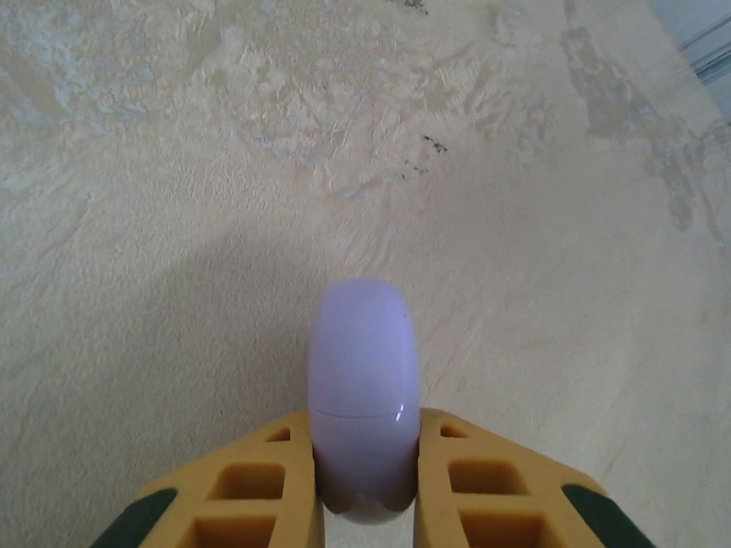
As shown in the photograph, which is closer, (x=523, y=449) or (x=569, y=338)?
(x=523, y=449)

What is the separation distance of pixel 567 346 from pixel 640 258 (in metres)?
0.09

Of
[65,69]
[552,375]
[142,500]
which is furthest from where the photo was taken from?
[552,375]

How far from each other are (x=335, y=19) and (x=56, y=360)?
14.2cm

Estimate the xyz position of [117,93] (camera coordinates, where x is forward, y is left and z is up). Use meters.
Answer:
(0.111, 0.061, 0.045)

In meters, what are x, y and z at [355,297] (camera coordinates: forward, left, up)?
(0.083, 0.001, -0.005)

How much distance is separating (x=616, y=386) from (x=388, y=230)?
124mm

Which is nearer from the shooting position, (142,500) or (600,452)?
(142,500)

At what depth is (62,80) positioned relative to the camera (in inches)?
4.11

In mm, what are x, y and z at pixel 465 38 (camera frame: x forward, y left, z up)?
(206, -49, 108)

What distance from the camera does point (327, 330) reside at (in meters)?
0.08

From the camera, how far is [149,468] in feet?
0.30

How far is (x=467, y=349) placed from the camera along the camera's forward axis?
0.485 ft

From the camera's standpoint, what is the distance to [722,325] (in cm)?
26.4

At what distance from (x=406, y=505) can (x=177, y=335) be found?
61mm

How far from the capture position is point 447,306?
14.9 cm

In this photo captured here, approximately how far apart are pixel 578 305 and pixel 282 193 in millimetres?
136

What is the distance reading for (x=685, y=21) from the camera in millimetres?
434

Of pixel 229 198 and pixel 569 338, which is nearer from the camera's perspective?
pixel 229 198

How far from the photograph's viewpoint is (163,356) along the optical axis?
0.10 metres

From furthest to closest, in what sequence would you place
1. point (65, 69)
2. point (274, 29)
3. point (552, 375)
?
1. point (552, 375)
2. point (274, 29)
3. point (65, 69)

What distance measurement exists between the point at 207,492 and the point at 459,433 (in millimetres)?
43

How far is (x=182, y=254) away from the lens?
0.352 feet
